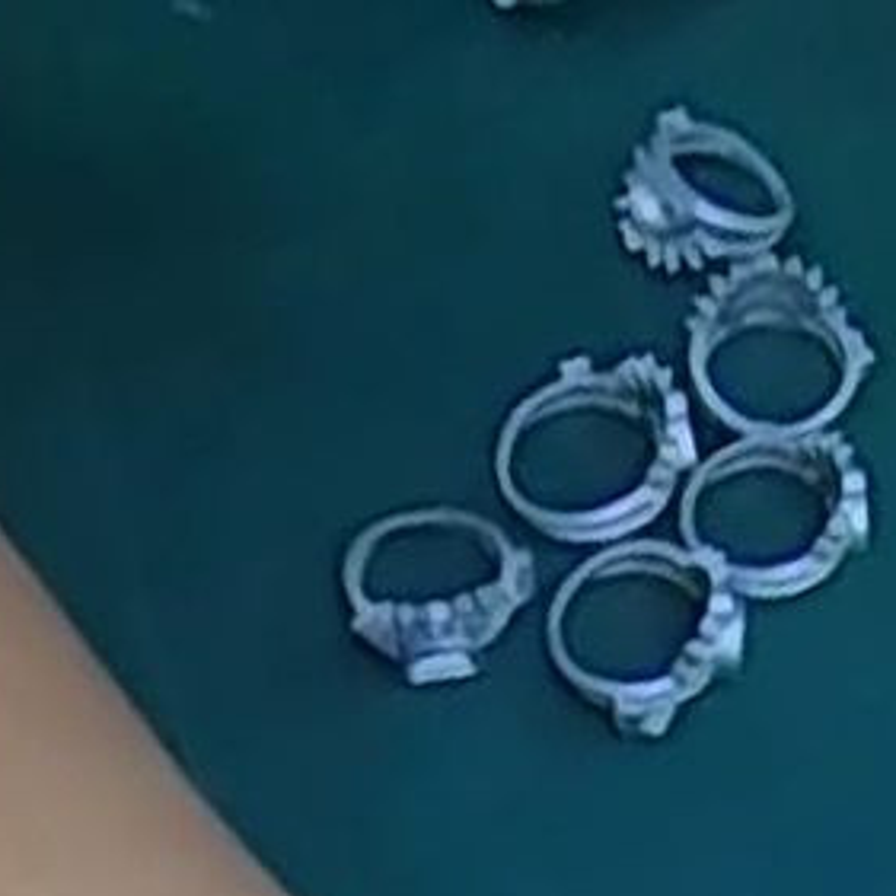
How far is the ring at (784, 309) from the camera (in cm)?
31.3
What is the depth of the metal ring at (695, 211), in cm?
32.4
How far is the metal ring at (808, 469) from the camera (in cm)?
30.2
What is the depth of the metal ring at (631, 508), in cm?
30.5
